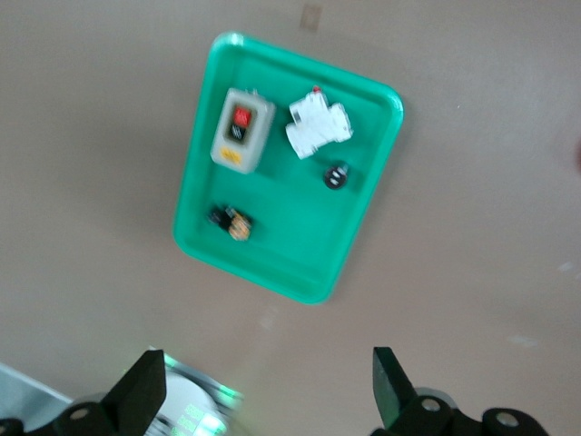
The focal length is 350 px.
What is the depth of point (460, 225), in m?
0.475
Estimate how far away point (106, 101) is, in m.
0.536
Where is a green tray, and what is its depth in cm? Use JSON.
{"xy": [305, 224], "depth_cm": 52.7}
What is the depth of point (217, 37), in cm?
46.7
